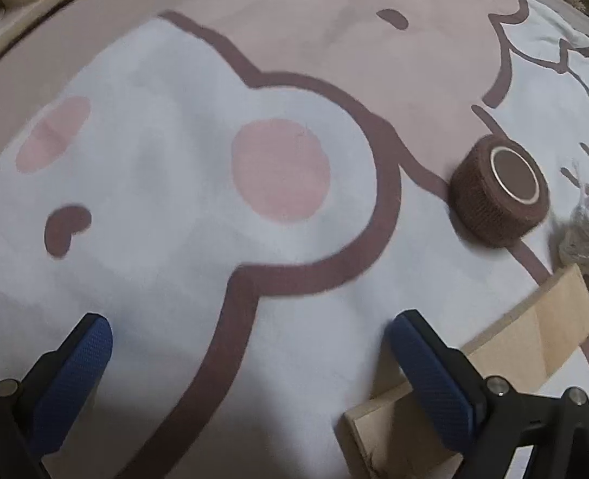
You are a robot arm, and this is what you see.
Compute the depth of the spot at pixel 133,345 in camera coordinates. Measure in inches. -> about 3.8 in
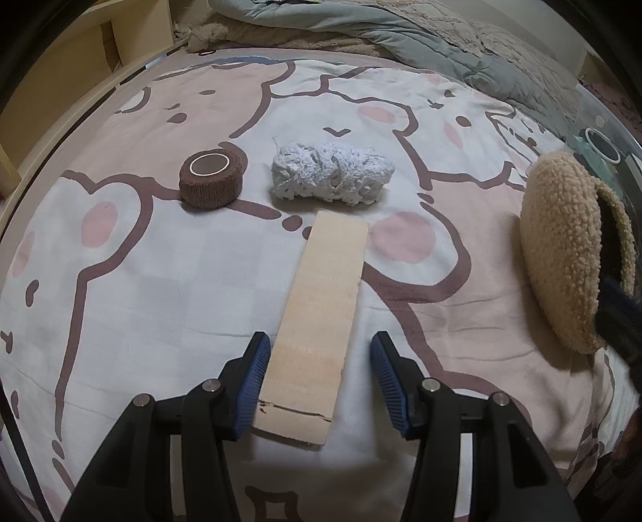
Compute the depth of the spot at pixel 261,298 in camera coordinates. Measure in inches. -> about 5.2 in
